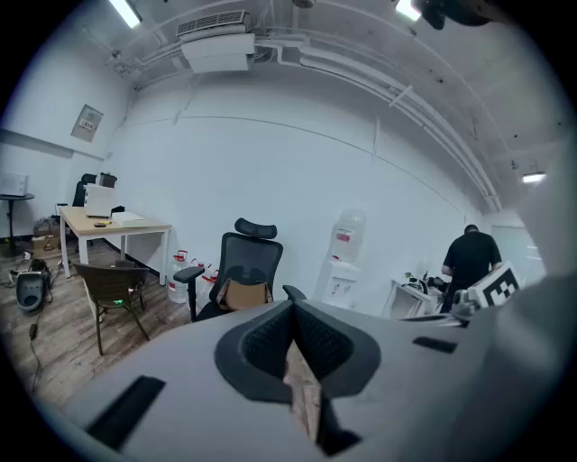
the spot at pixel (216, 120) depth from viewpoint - 1.22 m.
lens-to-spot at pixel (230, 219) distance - 1.31 m.
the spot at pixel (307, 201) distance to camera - 1.34 m.
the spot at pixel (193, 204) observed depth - 1.28 m.
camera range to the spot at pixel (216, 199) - 1.29 m.
